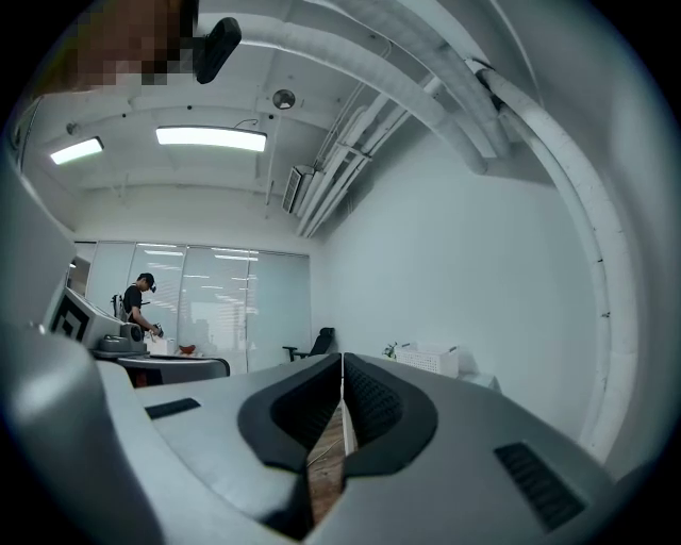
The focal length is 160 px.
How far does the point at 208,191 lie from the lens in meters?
2.399

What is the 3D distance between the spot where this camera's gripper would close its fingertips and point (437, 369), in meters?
0.901

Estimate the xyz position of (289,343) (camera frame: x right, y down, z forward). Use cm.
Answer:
(-89.0, 120.2, 254.4)

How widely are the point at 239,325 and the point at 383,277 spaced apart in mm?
2311

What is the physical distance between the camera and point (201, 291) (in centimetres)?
211.3

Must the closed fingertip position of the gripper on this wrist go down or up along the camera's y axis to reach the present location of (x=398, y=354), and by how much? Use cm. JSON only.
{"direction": "down", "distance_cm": 48.3}

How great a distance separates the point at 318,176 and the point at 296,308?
210.7 cm

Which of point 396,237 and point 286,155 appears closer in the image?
point 396,237

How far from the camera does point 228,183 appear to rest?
2.392 m

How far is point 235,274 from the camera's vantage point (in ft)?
7.929

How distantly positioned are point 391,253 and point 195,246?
10.101ft

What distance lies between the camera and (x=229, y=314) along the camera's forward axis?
2.237 m

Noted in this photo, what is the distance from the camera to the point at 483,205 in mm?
767

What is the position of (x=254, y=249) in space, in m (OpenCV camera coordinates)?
(-1.542, -0.408, 2.625)

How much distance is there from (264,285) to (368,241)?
1891 millimetres

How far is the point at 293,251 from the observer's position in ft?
9.614

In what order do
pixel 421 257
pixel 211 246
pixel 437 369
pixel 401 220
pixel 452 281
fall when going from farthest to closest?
1. pixel 211 246
2. pixel 401 220
3. pixel 421 257
4. pixel 452 281
5. pixel 437 369

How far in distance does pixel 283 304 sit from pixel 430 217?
8.154 feet

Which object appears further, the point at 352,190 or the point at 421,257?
the point at 352,190

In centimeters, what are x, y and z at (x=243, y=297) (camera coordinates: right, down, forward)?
(-162.8, 40.7, 239.0)

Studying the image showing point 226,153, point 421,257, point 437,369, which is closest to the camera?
point 437,369

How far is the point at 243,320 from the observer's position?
7.580ft

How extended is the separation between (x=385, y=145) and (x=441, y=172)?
1.002 metres

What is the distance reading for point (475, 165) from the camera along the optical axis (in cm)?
72.8

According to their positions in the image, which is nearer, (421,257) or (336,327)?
(421,257)

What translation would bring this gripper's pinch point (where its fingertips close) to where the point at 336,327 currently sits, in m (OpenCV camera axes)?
(-0.079, 0.801, 2.334)

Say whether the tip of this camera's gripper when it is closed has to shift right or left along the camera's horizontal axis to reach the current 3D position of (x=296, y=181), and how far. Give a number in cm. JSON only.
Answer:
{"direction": "left", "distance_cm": 59.6}
